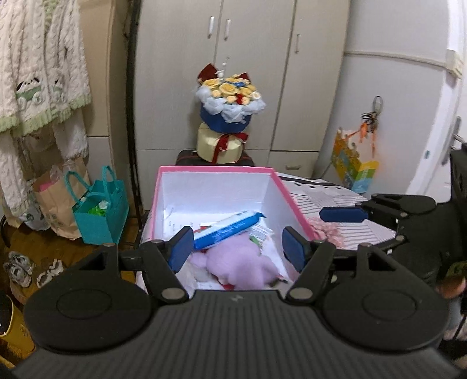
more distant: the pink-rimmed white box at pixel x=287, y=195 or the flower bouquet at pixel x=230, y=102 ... flower bouquet
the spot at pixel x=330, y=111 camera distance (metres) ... 1.141
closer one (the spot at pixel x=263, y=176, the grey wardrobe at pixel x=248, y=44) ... spot at pixel x=263, y=176
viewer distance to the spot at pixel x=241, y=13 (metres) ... 0.763
